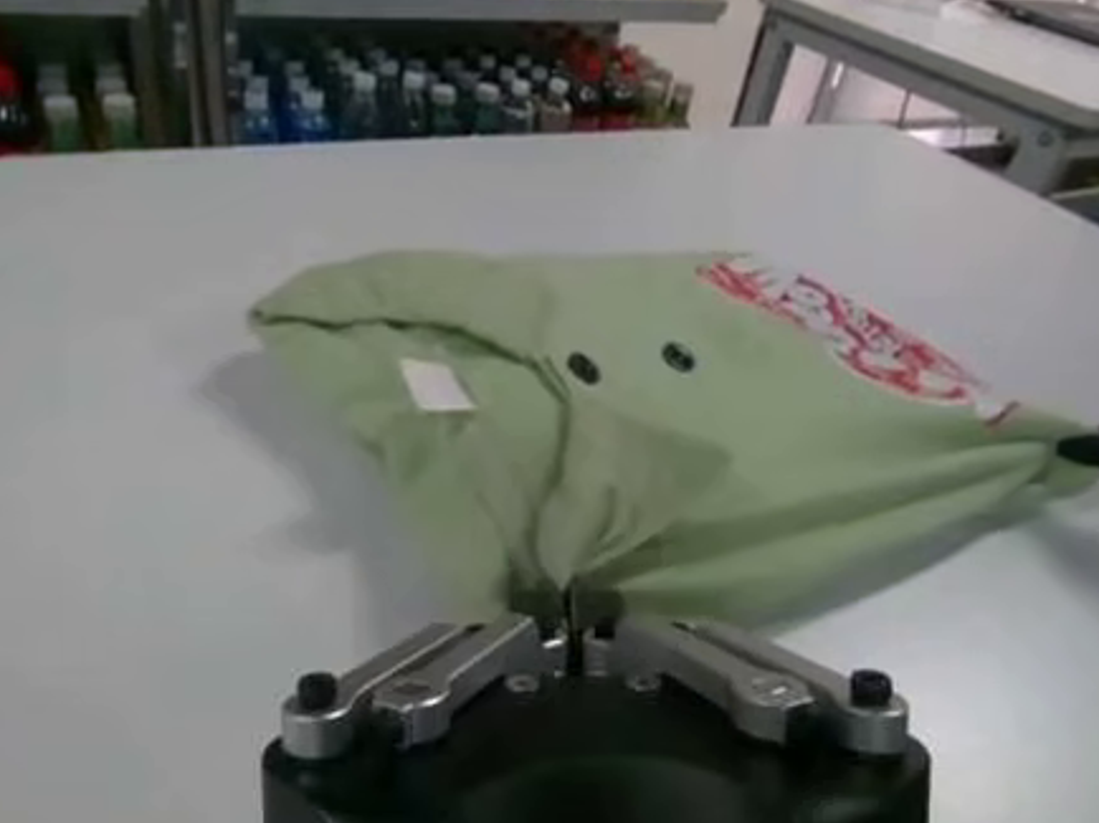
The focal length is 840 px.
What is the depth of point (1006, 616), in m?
0.30
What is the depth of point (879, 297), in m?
0.50
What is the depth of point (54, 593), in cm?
24.7
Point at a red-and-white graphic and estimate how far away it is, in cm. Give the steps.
Location: (872, 345)
Opposite edges: (727, 258), (995, 422)
Size in pixels = √((995 − 727)² + (422 − 258)²) = 314 px
Physical size ≈ 15.3 cm
Depth = focal length × physical size / size in pixels = 840 × 15.3 / 314 = 40.9 cm
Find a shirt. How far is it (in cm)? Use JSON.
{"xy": [771, 482], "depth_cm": 30.5}
